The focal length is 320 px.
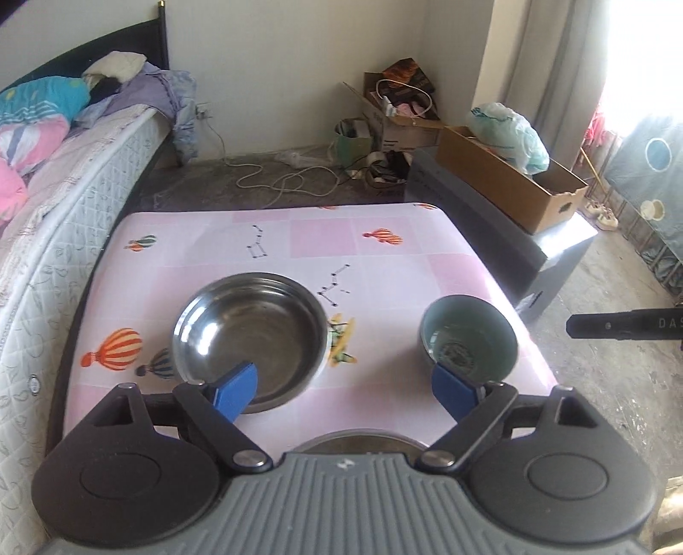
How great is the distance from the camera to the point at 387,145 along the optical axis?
1.400 metres

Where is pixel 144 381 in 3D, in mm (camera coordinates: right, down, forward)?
(-230, 105, 303)

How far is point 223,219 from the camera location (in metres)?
0.503

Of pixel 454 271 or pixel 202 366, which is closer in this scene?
pixel 202 366

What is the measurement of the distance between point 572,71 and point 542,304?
2.996 ft

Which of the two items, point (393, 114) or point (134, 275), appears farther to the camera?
point (393, 114)

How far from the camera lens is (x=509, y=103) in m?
1.045

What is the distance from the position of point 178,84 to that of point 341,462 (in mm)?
1565

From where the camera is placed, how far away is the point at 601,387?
0.838 meters

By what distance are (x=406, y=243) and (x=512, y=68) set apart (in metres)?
1.130

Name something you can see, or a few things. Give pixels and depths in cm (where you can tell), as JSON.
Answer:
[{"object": "pink table", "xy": [384, 265], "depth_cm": 45.5}, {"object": "cardboard box", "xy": [512, 188], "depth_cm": 67.6}, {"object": "bed", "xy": [64, 179]}, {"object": "steel bowl", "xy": [252, 337], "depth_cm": 34.8}, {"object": "dark cabinet", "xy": [504, 239], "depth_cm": 74.1}, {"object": "green ceramic bowl", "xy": [468, 342], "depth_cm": 34.7}]

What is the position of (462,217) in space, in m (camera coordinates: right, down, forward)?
(0.342, -0.208, 0.855)

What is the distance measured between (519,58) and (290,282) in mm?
1332

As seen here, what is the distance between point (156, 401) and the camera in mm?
81

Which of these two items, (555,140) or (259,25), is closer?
(555,140)

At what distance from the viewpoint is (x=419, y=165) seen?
0.944 meters

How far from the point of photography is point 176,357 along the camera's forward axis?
282 mm

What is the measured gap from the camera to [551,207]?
2.046 feet
